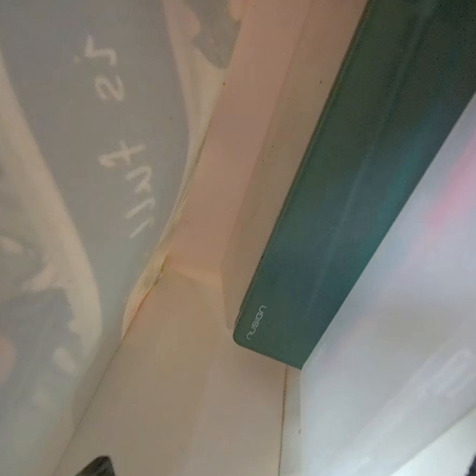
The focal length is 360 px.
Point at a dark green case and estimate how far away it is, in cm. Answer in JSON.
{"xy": [443, 13], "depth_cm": 12.3}
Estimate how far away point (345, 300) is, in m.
0.188
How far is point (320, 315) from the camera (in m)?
0.195
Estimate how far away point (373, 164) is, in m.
0.152
